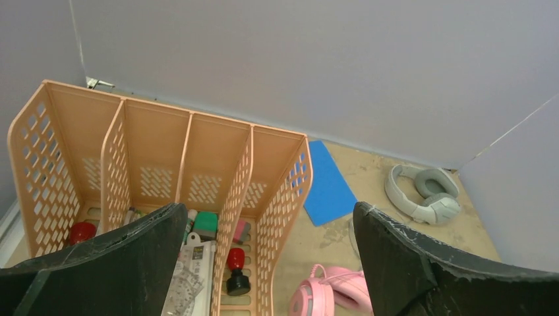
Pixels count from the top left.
Before I do anything, I need to know how wide the grey headset is. Round it. Say it as you would aloud.
nineteen centimetres
distance from the dark ear cushion at (434, 184) to the grey headset at (437, 210)? Round it. Say it as you would aloud.
twelve centimetres
Work out how far the dark ear cushion at (434, 184) is from the camera's viewpoint. Round it. Say it as you would aloud.
eighty-two centimetres
